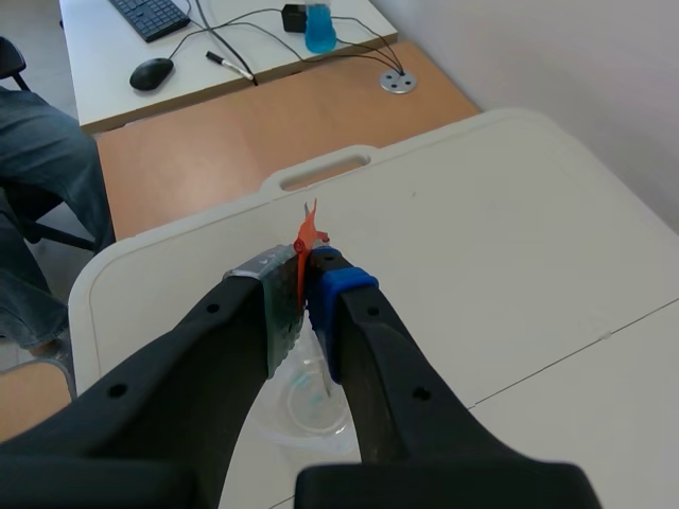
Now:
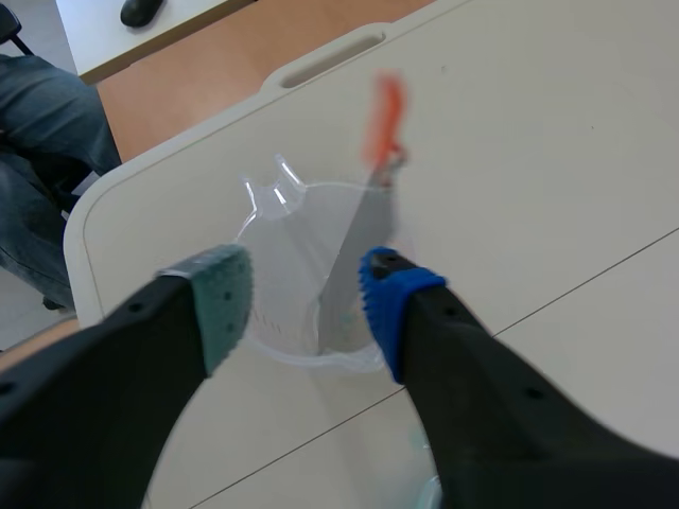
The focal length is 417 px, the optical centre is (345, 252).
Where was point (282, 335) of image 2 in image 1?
[261, 409]
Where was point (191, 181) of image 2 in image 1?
[193, 262]
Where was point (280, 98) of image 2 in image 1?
[276, 199]
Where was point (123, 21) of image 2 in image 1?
[132, 84]
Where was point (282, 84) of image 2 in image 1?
[281, 185]
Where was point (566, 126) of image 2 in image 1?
[504, 257]
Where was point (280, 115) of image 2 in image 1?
[277, 214]
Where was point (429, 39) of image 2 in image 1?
[405, 168]
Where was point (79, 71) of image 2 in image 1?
[81, 121]
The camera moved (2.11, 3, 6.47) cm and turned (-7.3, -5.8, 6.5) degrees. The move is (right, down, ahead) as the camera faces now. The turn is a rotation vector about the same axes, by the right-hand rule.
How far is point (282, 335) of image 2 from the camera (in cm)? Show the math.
Same point in image 1: (261, 409)
Lens distortion: small
With the camera's turn undone = (261, 409) rotated by (7.3, 5.8, -6.5) degrees = (321, 355)
Disparity in x = 321 − 282 = 39 px
Pixels from centre = 321 − 345 = -24 px
Depth = (focal length × move right − pixels from centre × move ahead) ÷ disparity = (417 × 2.11 − (-24) × 6.47) ÷ 39 = (879.87 − (-155.28)) ÷ 39 = 1035.15 ÷ 39 = 26.5 cm
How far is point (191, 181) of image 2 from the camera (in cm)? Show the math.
Same point in image 1: (193, 262)
Lens distortion: small
With the camera's turn undone = (193, 262) rotated by (7.3, 5.8, -6.5) degrees = (238, 224)
Disparity in x = 238 − 191 = 47 px
Pixels from centre = 238 − 345 = -107 px
Depth = (focal length × move right − pixels from centre × move ahead) ÷ disparity = (417 × 2.11 − (-107) × 6.47) ÷ 47 = (879.87 − (-692.29)) ÷ 47 = 1572.16 ÷ 47 = 33.5 cm
